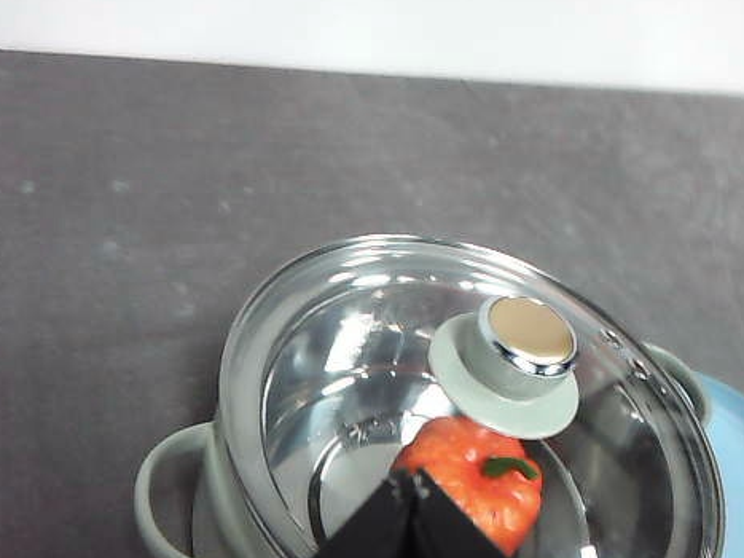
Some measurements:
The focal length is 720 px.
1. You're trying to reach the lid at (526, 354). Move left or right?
Right, no doubt.
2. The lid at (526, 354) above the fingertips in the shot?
Yes.
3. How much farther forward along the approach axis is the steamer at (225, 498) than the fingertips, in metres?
0.137 m.
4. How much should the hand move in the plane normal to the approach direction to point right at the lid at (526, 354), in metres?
You'd move 0.047 m right and 0.032 m down.
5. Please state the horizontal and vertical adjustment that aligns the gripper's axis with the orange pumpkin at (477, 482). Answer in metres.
It's 0.034 m right and 0.115 m down.
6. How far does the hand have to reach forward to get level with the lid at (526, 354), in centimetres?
Close to 15.3 cm.
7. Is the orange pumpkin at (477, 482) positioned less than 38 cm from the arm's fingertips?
yes
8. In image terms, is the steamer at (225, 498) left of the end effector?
yes
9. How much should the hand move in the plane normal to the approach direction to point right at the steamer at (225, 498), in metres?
Go 0.074 m left and 0.087 m down.
